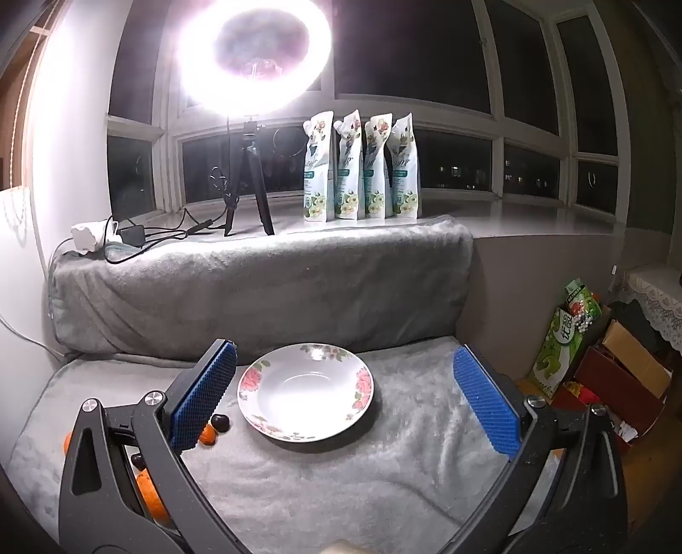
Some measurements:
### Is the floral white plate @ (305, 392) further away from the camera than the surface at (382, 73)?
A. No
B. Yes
A

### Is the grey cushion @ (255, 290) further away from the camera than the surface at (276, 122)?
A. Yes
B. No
B

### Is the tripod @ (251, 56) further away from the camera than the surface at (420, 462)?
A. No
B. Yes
B

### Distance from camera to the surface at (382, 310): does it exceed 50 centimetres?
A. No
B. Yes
A

